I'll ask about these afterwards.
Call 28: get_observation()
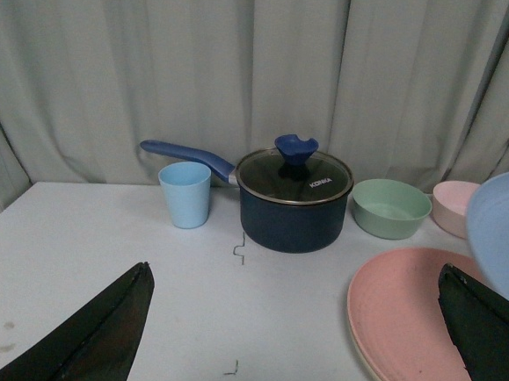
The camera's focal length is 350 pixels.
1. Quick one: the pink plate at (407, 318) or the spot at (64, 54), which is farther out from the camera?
That's the spot at (64, 54).
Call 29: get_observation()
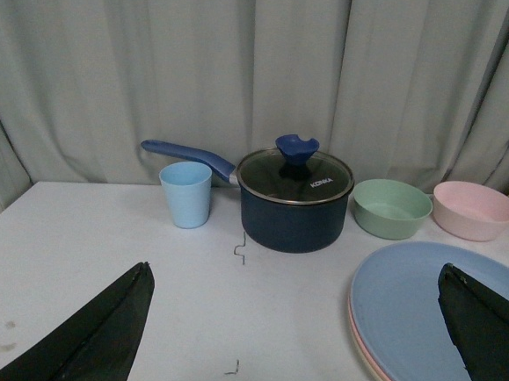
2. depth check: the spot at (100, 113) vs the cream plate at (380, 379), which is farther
The more distant is the spot at (100, 113).
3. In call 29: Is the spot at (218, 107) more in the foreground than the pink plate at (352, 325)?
no
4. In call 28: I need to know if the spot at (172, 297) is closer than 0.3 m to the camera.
no
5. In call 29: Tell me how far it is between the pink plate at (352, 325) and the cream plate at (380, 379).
It's about 0.057 m.
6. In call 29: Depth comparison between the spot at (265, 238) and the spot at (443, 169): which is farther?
That would be the spot at (443, 169).
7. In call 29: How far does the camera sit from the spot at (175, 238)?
It's about 0.529 m away.
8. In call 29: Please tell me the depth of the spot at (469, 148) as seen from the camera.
Depth: 0.585 m.
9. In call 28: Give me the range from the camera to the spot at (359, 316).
0.389 m or so.
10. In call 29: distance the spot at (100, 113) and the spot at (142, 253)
That's roughly 0.235 m.
